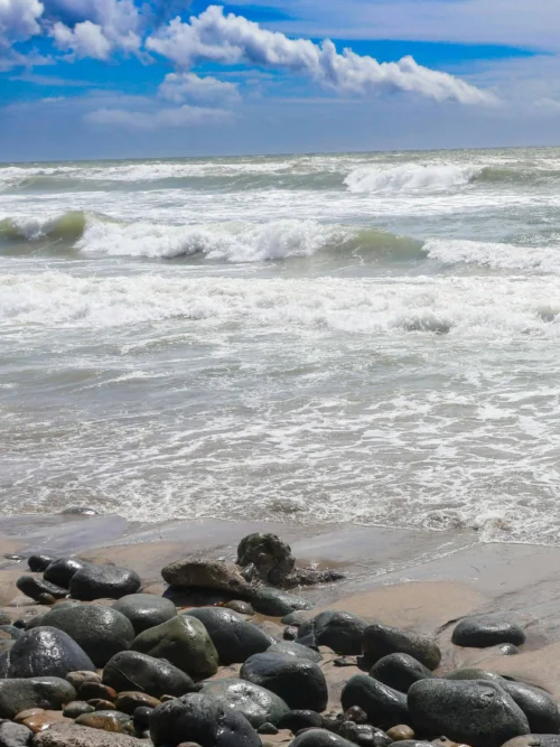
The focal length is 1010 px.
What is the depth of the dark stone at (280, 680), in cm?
411.7
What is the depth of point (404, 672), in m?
4.27
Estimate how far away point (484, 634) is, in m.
4.77
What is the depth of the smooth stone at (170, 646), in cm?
436.3
